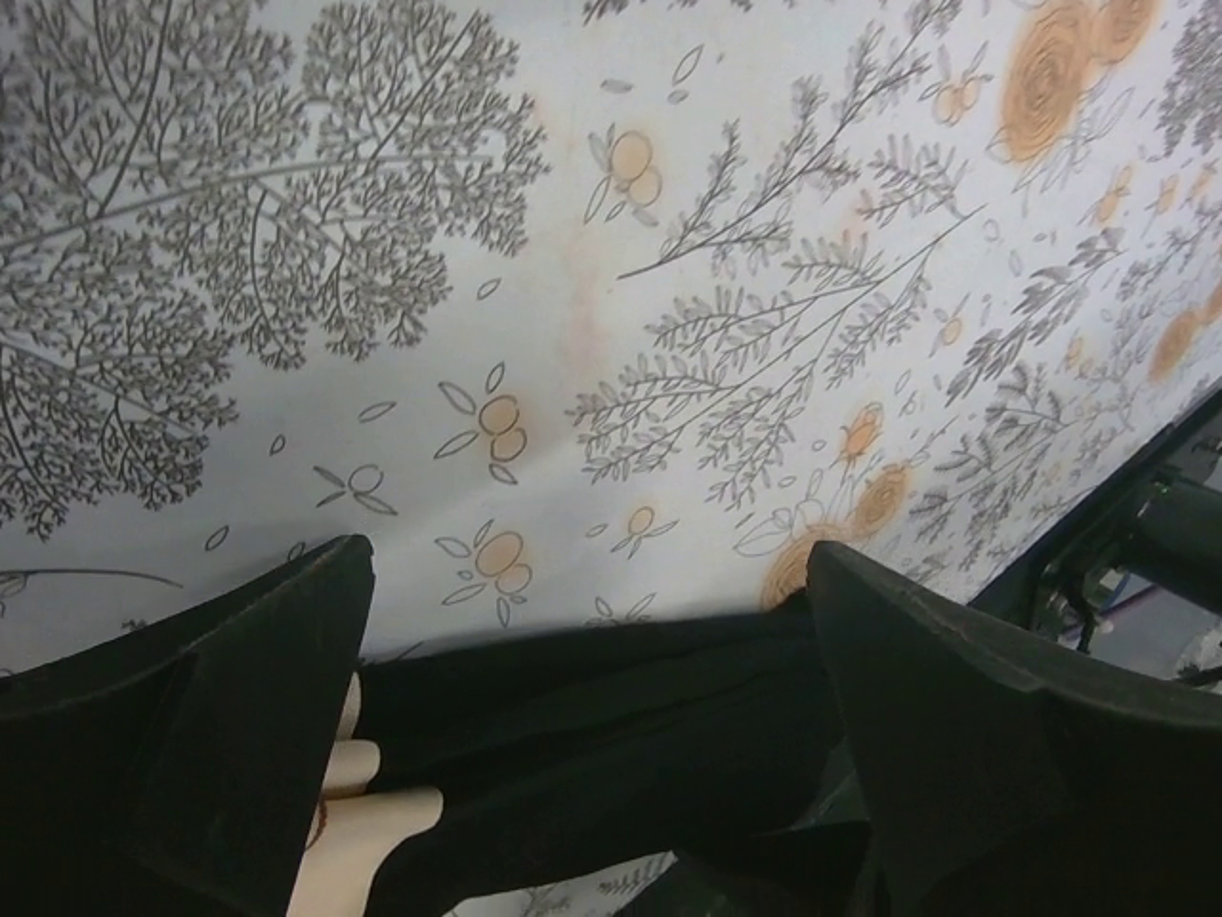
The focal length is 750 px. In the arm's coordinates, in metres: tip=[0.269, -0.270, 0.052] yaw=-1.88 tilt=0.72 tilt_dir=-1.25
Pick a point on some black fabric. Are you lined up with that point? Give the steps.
Black fabric: at (579, 749)
Where the gripper would land if lowered straight down: (506, 487)
Gap right in the picture ≈ 0.010 m
Gap up in the picture ≈ -0.079 m
Picture right, in the arm's axes = (cos(yaw), sin(yaw)) = (cos(-1.88), sin(-1.88)) = (-0.304, -0.953)
Picture up, in the arm's axes = (-sin(yaw), cos(yaw)) = (0.953, -0.304)
Move = gap right * picture right + gap up * picture up = 0.010 * (-0.304, -0.953) + (-0.079) * (0.953, -0.304) = (-0.078, 0.014) m
Target = tip + move = (0.269, -0.270) + (-0.078, 0.014) = (0.191, -0.256) m
Length of the move = sqrt((-0.078)^2 + 0.014^2) = 0.079 m
Lined up (within 0.02 m)? 0.079 >= 0.02, so no
